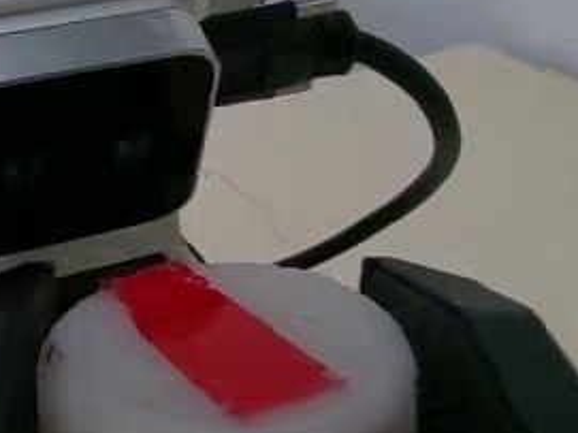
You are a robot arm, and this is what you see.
| larger camera distance the surface at (x=427, y=99) or the surface at (x=126, y=321) | the surface at (x=427, y=99) |
| Euclidean distance the surface at (x=126, y=321) to the surface at (x=551, y=365) | 1.6 inches |
| distance from camera to the surface at (x=551, y=365) | 3.1 inches |
| estimated 3D distance, the surface at (x=493, y=295) to the surface at (x=75, y=335) | 1.7 inches |
| the surface at (x=493, y=295) depth (from camera) | 3.5 inches |
| distance from camera to the surface at (x=11, y=431) | 2.7 inches |
| the surface at (x=365, y=333) range from camera | 3.4 inches |
